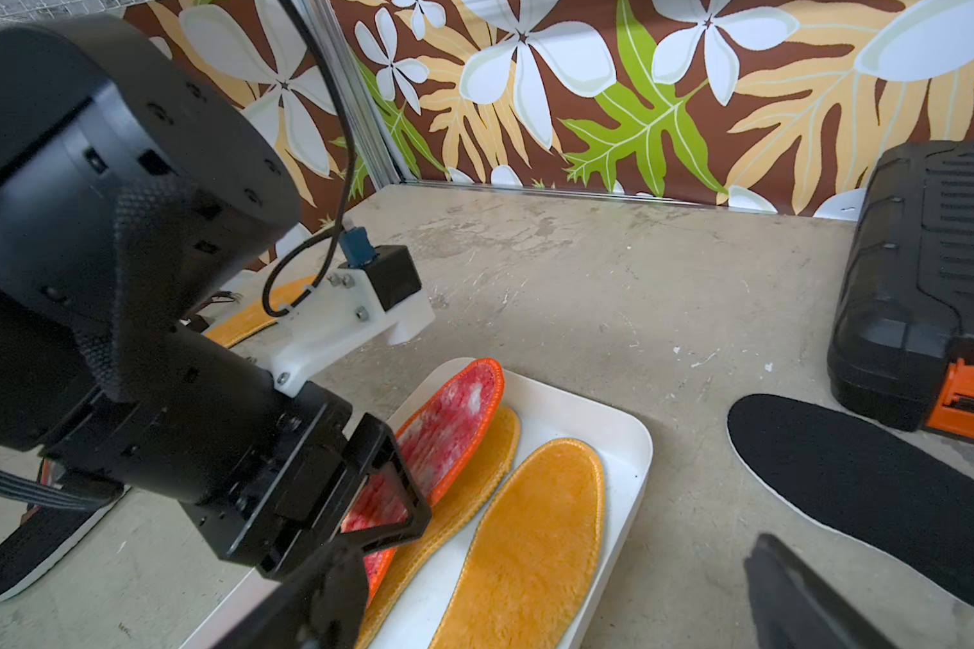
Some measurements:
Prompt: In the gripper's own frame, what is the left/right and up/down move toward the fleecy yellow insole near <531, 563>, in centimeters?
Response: Left by 1.1cm, then down by 15.0cm

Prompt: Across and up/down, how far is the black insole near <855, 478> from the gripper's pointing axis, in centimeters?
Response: Right by 18.5cm, then down by 11.2cm

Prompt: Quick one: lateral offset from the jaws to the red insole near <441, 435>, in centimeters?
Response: Left by 7.2cm

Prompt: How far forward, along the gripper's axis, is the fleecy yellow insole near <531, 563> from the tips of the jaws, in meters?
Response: 0.106m

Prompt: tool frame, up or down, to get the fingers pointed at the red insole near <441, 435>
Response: Down

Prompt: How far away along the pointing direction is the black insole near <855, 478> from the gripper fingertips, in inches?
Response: 5.2in

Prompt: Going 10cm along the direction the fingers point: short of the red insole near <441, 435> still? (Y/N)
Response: Y

